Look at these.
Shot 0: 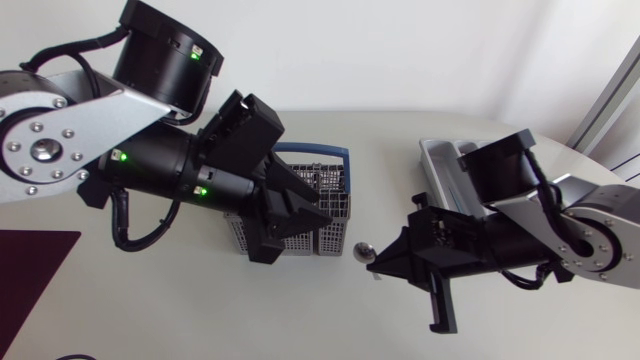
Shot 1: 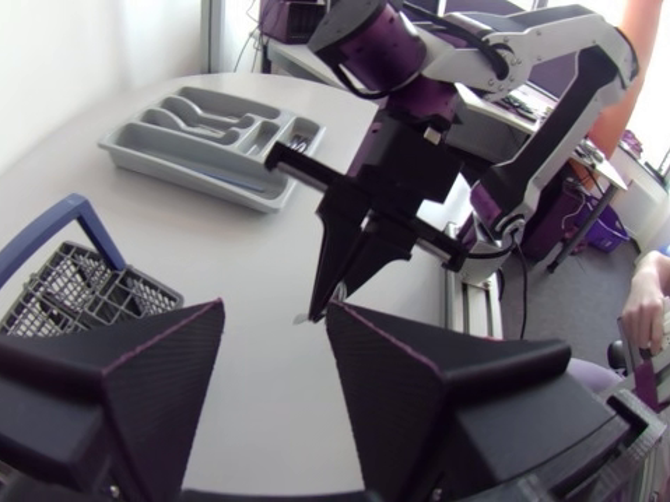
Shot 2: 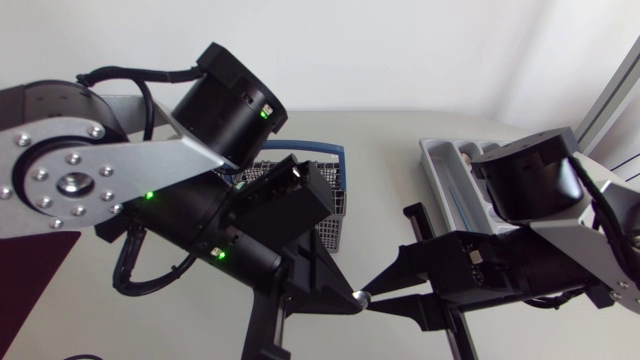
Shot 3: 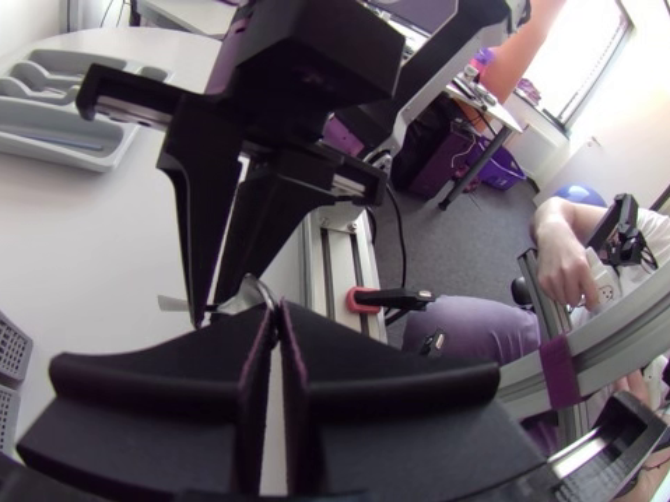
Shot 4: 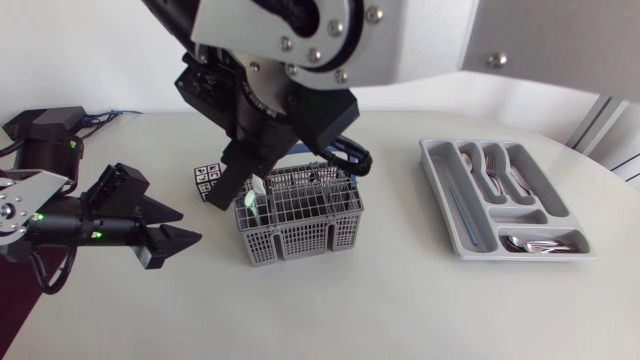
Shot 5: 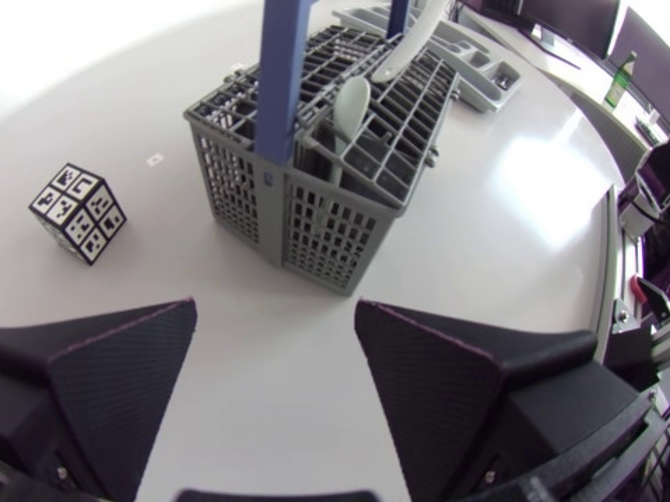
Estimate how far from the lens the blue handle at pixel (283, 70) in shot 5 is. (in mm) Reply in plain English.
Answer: 117 millimetres from the camera.
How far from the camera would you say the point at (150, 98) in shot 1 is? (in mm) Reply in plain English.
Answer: It's roughly 652 millimetres from the lens.
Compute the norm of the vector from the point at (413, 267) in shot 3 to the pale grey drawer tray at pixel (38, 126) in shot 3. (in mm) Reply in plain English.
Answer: Straight line: 1529 millimetres.
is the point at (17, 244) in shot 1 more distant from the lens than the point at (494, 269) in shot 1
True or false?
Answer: False
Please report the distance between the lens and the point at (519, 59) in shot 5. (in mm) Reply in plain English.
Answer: The depth is 732 millimetres.
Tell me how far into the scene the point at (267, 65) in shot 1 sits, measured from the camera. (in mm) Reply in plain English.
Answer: Roughly 1327 millimetres.
